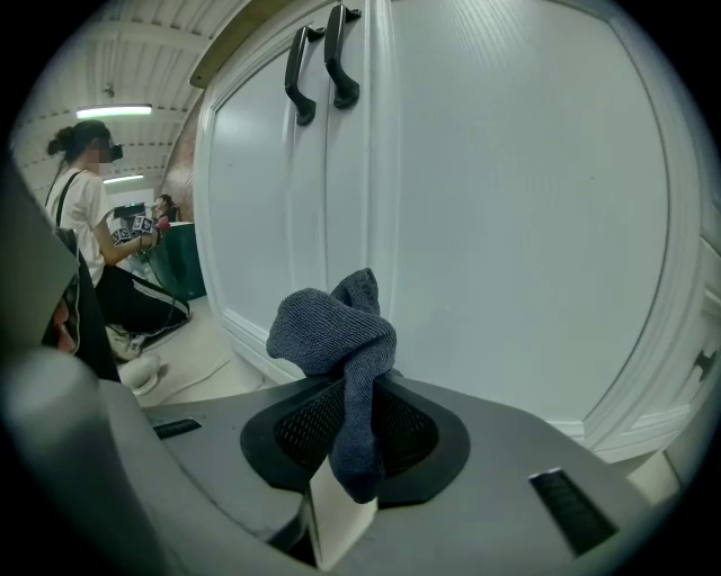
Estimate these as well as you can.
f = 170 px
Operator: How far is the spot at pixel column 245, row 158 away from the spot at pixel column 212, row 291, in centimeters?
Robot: Estimated: 25.1 cm.
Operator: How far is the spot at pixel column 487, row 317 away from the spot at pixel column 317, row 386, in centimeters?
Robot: Estimated: 9.7 cm.
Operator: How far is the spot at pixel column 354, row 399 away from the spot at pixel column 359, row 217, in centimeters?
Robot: Estimated: 10.6 cm.
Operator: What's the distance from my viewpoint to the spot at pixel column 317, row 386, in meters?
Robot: Somewhere near 0.080 m.
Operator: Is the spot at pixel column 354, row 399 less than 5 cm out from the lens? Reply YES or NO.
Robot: NO.
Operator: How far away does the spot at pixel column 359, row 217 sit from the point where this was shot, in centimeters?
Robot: It's about 9.3 cm away.
